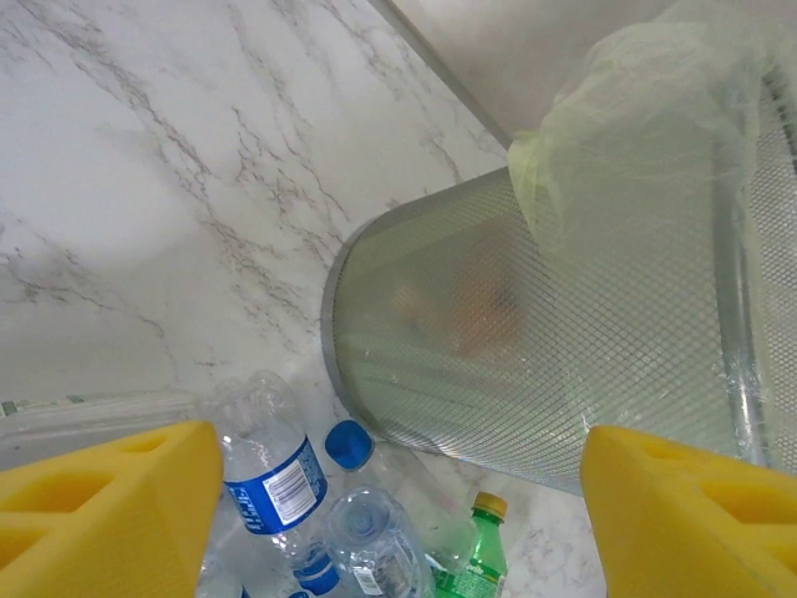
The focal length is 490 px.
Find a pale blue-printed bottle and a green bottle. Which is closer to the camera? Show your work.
Pale blue-printed bottle: at (371, 542), depth: about 28.2 cm
Green bottle: at (482, 578), depth: about 40.6 cm
Compare the depths: 28.2 < 40.6
Closer to the camera: pale blue-printed bottle
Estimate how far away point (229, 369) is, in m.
0.329
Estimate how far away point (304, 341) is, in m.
0.372
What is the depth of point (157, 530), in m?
0.073
